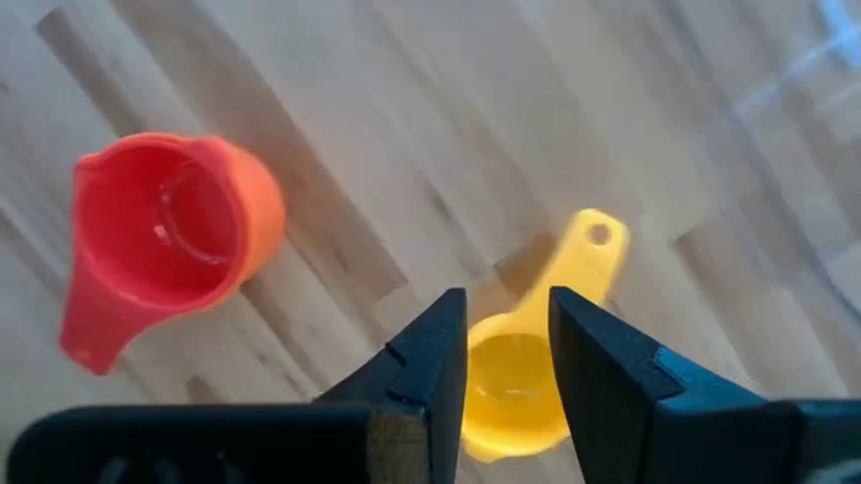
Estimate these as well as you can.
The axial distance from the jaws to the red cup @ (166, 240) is 13.9 cm.
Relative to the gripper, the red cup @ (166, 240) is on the left.
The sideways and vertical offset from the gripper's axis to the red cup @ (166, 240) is 17.8 cm to the left and 4.1 cm down.
